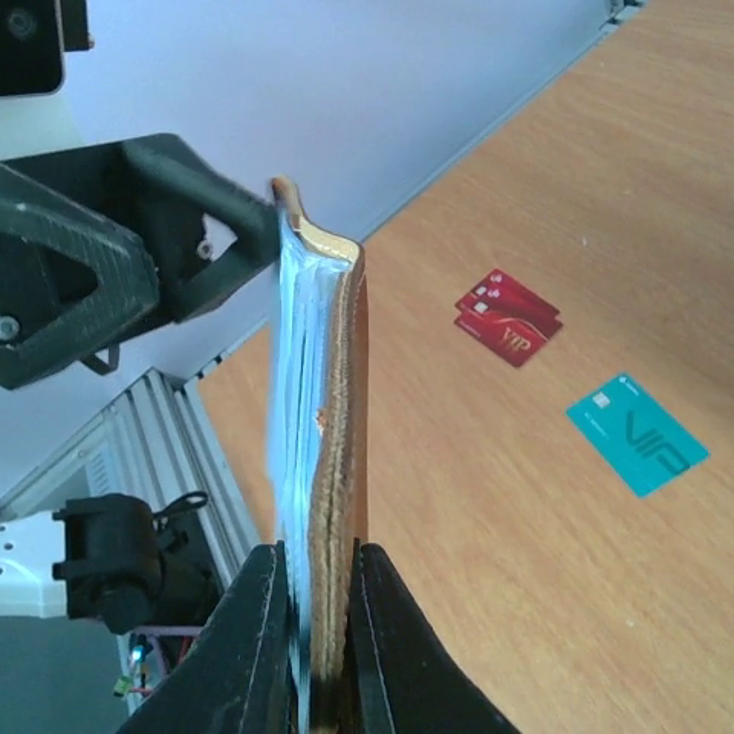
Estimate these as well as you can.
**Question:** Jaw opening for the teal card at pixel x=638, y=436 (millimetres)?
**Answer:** Approx. 52 mm.

